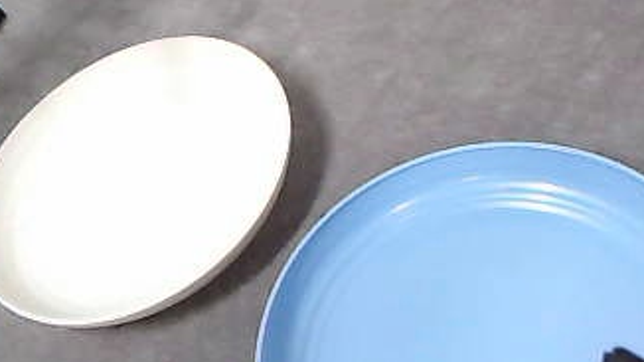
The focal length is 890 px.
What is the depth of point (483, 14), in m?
0.51
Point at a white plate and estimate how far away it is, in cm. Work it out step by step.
Pixel: (141, 177)
Edge pixels: (9, 307), (257, 58)
Apparent size = sqrt((257 - 9)**2 + (307 - 58)**2) = 351 px
True size ~ 19.5 cm
Depth = focal length * true size / apparent size = 890 * 19.5 / 351 = 49.4 cm
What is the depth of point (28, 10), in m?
0.68
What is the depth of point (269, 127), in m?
0.49
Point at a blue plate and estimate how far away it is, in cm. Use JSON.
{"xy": [443, 317], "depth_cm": 39.4}
